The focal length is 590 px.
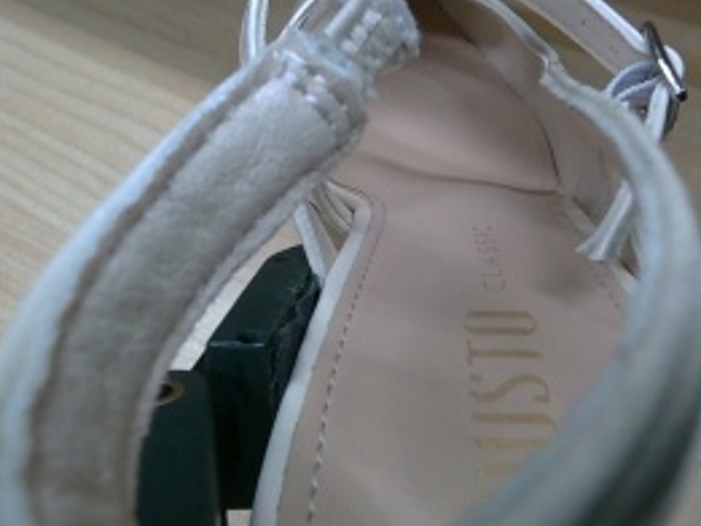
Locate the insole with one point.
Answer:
[460,369]

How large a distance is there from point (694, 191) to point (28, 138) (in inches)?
8.16

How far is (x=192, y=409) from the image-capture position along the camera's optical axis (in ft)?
0.222

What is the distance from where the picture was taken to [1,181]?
0.617 ft

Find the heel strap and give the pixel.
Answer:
(205, 207)

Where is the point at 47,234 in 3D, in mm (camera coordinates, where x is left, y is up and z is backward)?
(84, 8, -174)

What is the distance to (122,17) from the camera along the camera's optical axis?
23.2 centimetres

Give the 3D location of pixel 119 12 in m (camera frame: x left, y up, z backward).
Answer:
(0.088, 0.097, -0.235)

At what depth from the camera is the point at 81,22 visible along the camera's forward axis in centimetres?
23.3

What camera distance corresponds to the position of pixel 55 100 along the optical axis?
0.680 feet

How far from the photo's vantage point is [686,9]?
0.203m

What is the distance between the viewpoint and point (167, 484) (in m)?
0.059

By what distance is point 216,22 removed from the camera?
0.225m
